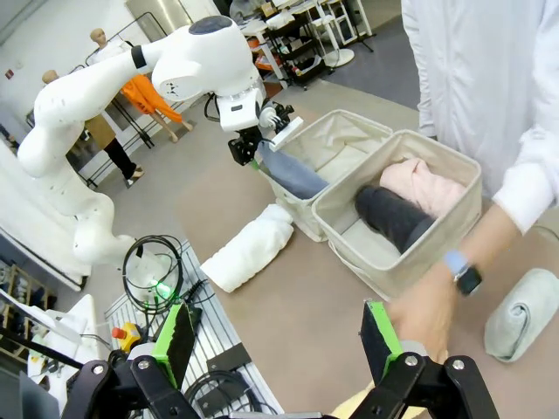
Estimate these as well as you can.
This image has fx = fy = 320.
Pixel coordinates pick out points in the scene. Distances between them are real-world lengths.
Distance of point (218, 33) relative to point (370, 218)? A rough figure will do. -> 46 cm
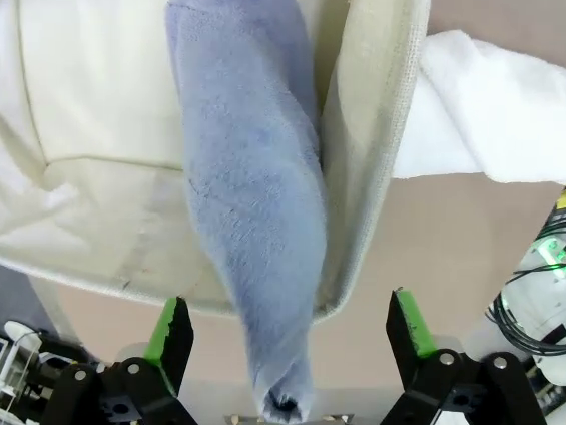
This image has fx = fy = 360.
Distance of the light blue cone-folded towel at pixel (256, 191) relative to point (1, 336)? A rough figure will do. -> 341 cm
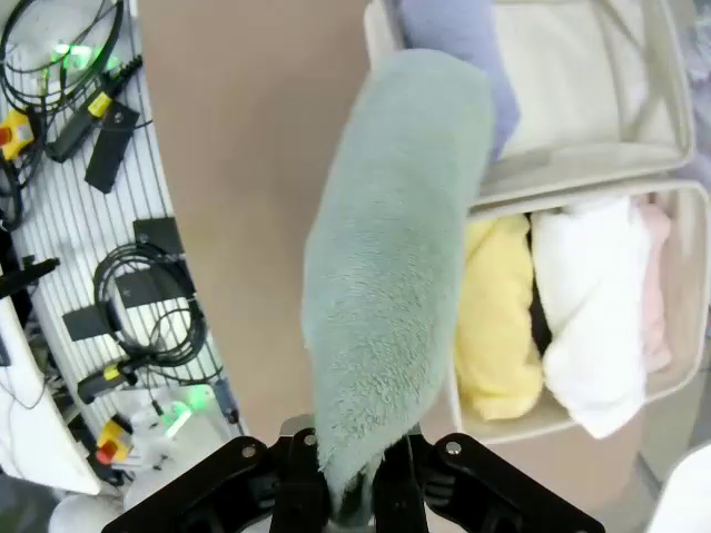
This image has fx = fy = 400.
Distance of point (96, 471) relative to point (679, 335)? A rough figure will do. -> 123 cm
